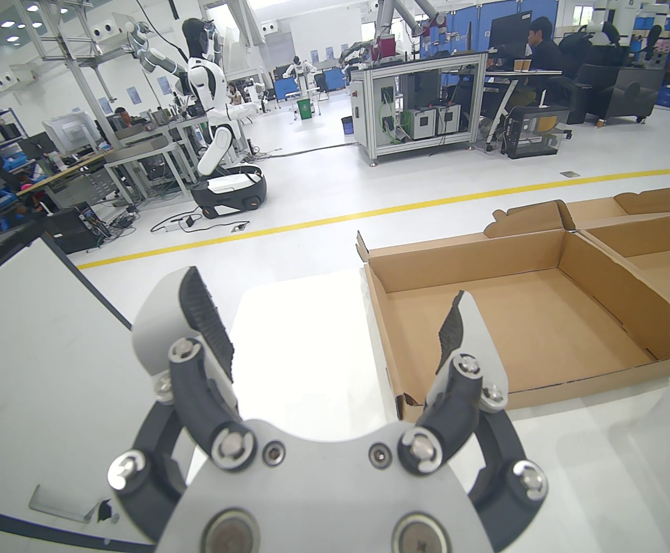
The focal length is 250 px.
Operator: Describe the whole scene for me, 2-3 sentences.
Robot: A two-fingered gripper is open over a white tabletop, with open, empty-looking cardboard boxes to the right. Behind it is a bright robotics workspace with a white floor crossed by a yellow line, and a white and black robot on a wheeled base stands to the left. Further back there are workbenches, monitors, equipment and a few people sitting at desks.
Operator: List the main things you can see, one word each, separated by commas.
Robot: gripper, boxes, table, robot, monitors, desks, chair, people, cables, floor
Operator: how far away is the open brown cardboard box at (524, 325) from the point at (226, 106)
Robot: 8.5 feet
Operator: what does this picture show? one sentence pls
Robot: A wrist-camera view of an open two-fingered gripper above a white table beside open cardboard boxes, with a busy robotics lab in the background.
